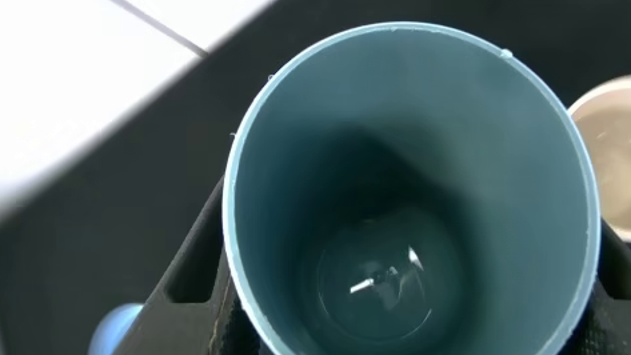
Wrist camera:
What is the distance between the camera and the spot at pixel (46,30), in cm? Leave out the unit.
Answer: 35.1
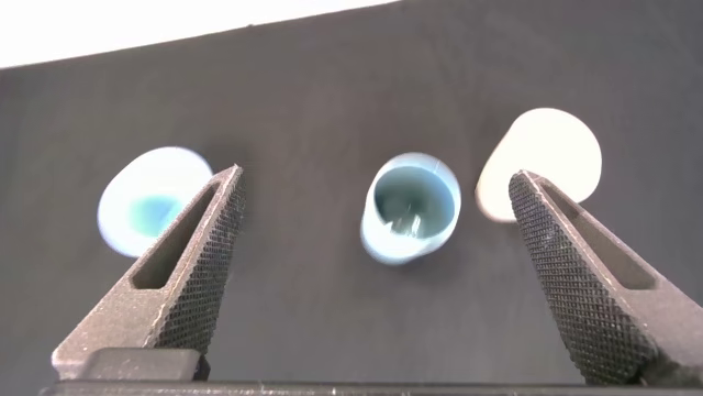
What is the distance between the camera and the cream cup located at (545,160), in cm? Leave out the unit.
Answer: 29.0
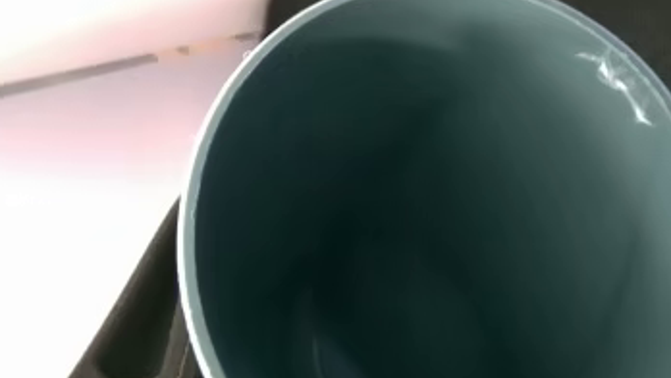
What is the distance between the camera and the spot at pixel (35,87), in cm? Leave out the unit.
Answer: 41.5
